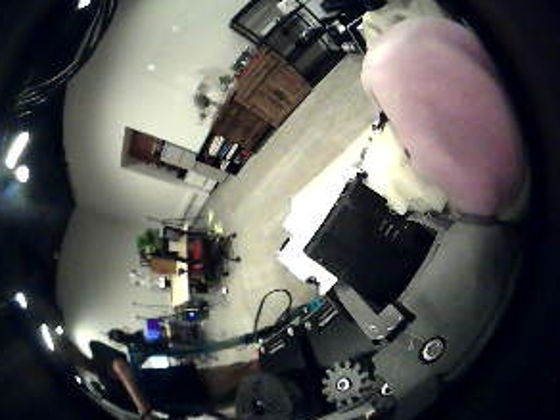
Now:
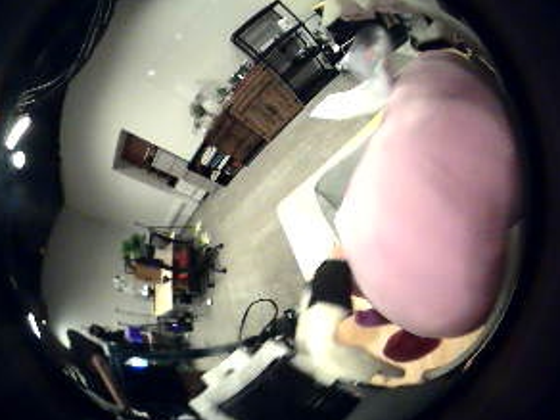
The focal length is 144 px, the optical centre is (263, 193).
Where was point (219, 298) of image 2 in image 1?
[234, 286]
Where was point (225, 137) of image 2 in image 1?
[232, 125]
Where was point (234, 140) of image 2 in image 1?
[242, 128]
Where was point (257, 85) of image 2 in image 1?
[262, 70]
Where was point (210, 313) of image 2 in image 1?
[225, 301]
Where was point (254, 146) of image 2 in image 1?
[262, 133]
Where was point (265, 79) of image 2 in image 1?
[269, 63]
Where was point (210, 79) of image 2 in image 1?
[211, 68]
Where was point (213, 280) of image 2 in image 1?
[228, 269]
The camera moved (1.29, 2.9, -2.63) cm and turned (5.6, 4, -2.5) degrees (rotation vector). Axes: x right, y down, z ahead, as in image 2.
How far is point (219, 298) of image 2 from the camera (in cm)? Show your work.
In image 1: (234, 286)
Lens distortion: too large to triangulate
Depth ~ 170.0 cm
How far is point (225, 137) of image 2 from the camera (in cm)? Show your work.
In image 1: (232, 125)
Lens distortion: small
Corrected for the turn = (232, 125) rotated by (-5.6, -4, 2.5) degrees = (225, 139)
Parallax in y = 139 - 137 = 2 px, too small to triangulate
Depth ~ 208.0 cm
